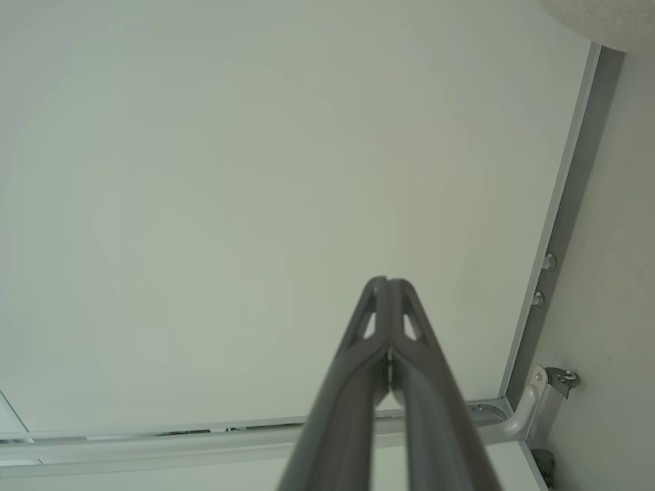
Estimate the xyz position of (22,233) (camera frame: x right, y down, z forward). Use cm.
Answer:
(-51.1, -2.0, 70.5)

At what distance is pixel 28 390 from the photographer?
886 mm

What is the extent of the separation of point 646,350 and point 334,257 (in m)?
0.57

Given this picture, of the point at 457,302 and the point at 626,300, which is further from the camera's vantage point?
the point at 457,302

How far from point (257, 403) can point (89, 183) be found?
1.960 ft

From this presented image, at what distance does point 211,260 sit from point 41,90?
35.1cm

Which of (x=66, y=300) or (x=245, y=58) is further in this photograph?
(x=66, y=300)

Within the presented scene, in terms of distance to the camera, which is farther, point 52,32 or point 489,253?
point 489,253

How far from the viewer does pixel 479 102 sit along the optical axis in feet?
2.02

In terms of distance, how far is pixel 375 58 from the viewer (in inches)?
22.91

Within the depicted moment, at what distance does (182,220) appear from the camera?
0.70m

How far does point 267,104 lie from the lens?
23.76 inches

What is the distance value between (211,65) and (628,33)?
506 mm

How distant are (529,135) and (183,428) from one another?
1008 millimetres

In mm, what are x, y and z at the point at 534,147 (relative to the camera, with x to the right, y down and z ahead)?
(371, -177, 655)

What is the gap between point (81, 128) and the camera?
62.1 centimetres

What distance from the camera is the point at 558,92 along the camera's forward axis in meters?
0.61

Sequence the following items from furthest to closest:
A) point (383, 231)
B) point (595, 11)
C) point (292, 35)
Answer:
1. point (383, 231)
2. point (292, 35)
3. point (595, 11)

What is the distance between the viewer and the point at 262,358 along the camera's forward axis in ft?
2.87

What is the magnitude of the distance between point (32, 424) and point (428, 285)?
3.147 ft

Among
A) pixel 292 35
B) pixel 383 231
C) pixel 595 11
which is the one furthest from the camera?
pixel 383 231

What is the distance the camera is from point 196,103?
0.60 meters

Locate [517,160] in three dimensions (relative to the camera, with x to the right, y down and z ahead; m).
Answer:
(0.344, -0.155, 0.665)
